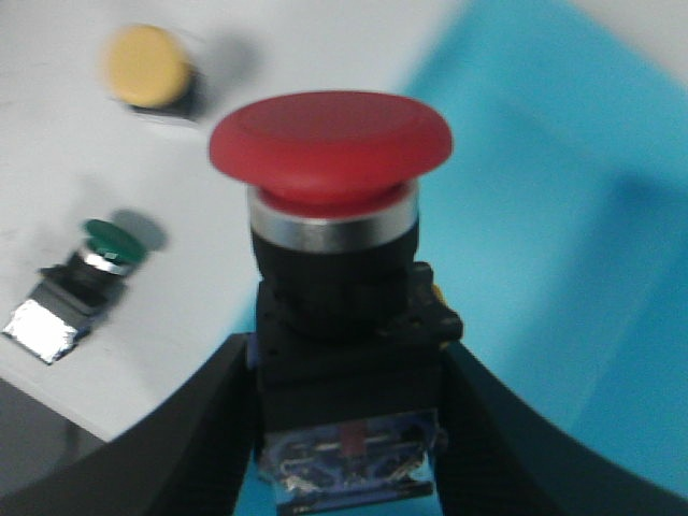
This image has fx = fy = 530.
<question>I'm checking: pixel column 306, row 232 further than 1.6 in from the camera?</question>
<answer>yes</answer>
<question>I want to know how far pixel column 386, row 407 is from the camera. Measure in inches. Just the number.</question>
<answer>3.6</answer>
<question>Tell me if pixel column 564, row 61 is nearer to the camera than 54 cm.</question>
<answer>yes</answer>
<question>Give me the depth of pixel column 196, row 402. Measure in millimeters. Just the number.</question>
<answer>82</answer>
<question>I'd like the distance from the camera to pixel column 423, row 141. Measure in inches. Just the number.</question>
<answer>3.0</answer>
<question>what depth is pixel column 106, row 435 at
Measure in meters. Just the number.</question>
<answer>0.318</answer>
